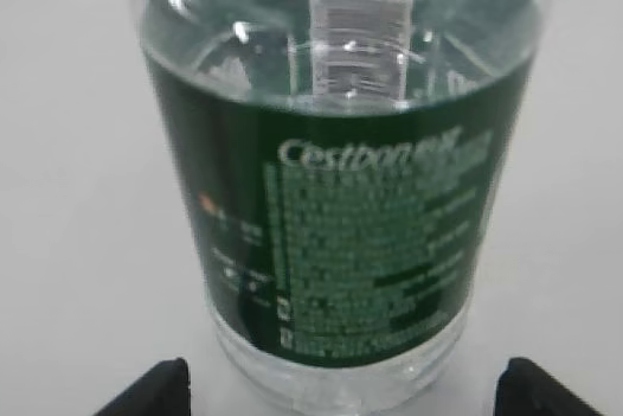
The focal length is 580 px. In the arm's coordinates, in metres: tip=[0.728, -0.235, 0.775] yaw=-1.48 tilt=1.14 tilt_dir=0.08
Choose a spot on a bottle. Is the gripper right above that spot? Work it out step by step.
Bottle: pixel (340, 129)
Where the gripper would land: (339, 385)
Error right in the picture ~ -0.001 m
Error up in the picture ~ -0.003 m
Picture right, in the arm's axes = (cos(yaw), sin(yaw)) = (cos(-1.48), sin(-1.48)) = (0.091, -0.996)
Picture up, in the arm's axes = (-sin(yaw), cos(yaw)) = (0.996, 0.091)
Move = error right * picture right + error up * picture up = -0.001 * (0.091, -0.996) + (-0.003) * (0.996, 0.091) = (-0.003, 0.001) m
Goal = tip + move = (0.728, -0.235) + (-0.003, 0.001) = (0.725, -0.234) m
Distance to move = sqrt((-0.003)**2 + 0.001**2) = 0.003 m
Lined up (within 0.02 m)? 0.003 < 0.02, so yes
